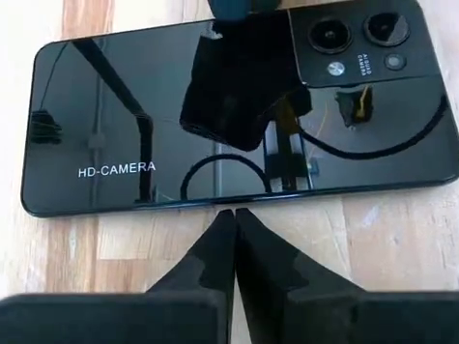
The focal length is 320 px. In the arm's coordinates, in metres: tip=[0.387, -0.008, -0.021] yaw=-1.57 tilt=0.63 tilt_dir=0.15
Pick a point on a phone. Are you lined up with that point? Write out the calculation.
Phone: pixel (282, 104)
Where the gripper would land, going straight down: (237, 229)
Offset right in the image ≈ 0.019 m
Offset up in the image ≈ 0.046 m
Image right, in the arm's axes = (cos(yaw), sin(yaw)) = (cos(-1.57), sin(-1.57)) = (0.001, -1.000)
Image up, in the arm's axes = (-sin(yaw), cos(yaw)) = (1.000, 0.001)
Move = offset right × image right + offset up × image up = 0.019 × (0.001, -1.000) + 0.046 × (1.000, 0.001) = (0.046, -0.019) m
Goal = tip + move = (0.387, -0.008) + (0.046, -0.019) = (0.433, -0.027) m
Distance to move = √(0.046² + (-0.019)²) = 0.050 m
Lined up (within 0.02 m)? 0.050 ≥ 0.02, so no
